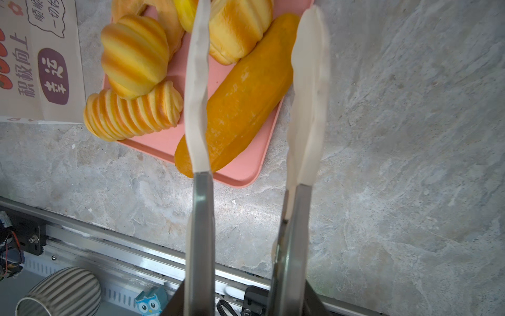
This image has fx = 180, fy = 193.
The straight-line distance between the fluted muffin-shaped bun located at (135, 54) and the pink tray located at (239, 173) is 176 mm.
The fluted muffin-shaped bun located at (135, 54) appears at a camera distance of 187 mm.
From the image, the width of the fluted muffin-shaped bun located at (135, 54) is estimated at 74 mm.
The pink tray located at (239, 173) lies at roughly 259 mm from the camera.
